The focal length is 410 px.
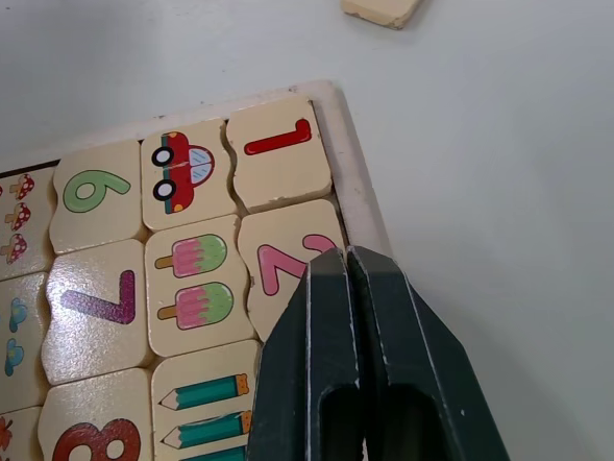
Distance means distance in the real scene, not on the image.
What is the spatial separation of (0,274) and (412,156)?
12.5cm

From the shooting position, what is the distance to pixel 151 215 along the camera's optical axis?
119 millimetres

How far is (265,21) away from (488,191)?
3.98 inches

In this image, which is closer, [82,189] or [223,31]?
[82,189]

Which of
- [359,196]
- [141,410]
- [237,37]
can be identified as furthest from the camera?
[237,37]

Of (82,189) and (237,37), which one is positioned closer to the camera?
(82,189)

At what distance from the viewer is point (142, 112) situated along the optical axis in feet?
0.46

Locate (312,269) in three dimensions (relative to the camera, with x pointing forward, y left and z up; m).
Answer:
(0.092, -0.001, -0.009)

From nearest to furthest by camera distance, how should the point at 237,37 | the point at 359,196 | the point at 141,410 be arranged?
1. the point at 141,410
2. the point at 359,196
3. the point at 237,37

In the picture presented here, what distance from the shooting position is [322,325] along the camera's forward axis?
68 mm

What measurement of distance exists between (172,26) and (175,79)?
28mm

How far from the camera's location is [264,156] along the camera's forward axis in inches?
4.83

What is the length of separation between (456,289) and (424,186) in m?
0.03

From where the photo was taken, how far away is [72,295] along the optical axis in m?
0.11

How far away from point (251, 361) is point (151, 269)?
1.49 inches

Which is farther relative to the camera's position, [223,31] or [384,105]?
[223,31]

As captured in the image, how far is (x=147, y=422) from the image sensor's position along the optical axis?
9.6cm

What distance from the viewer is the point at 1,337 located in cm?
10.9

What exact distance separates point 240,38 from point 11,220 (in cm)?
9.8

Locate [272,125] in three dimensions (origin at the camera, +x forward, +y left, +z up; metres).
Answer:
(0.128, 0.011, 0.032)

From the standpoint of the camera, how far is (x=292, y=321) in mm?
74

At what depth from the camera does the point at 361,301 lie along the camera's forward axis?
8.3cm

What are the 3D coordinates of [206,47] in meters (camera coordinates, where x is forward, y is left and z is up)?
(0.151, 0.037, 0.067)
